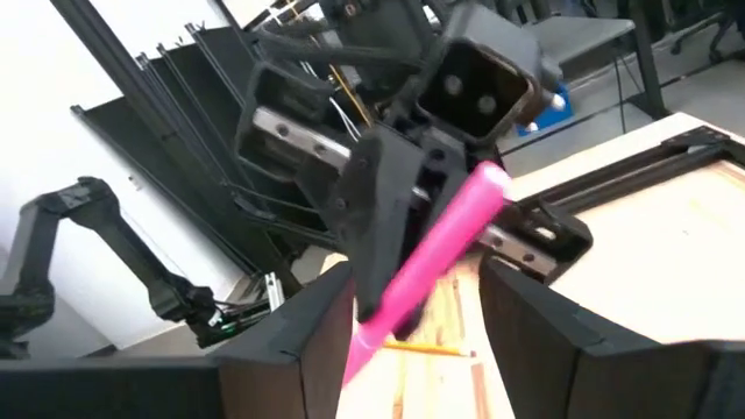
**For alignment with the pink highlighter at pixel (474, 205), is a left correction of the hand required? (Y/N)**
N

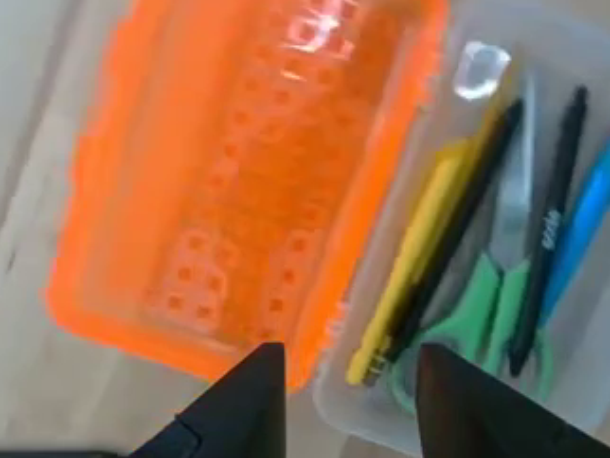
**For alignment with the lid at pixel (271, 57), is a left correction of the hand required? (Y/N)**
Y

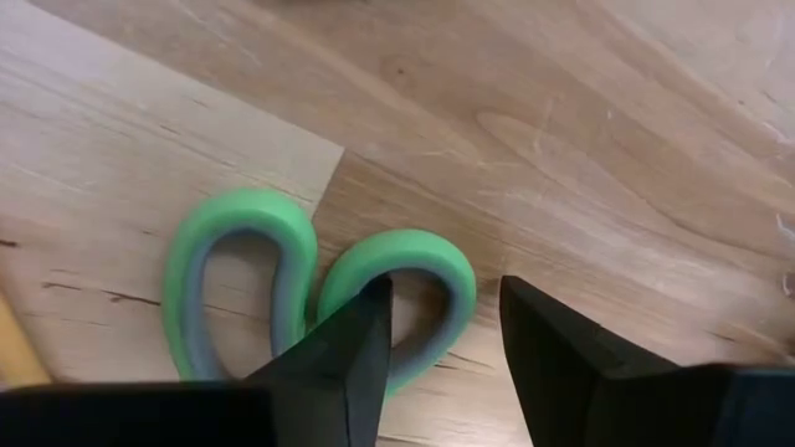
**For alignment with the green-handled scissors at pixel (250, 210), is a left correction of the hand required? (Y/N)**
Y

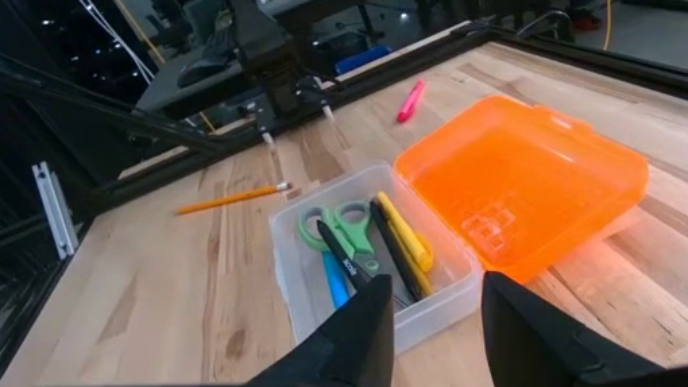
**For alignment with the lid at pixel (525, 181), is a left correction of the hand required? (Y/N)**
N

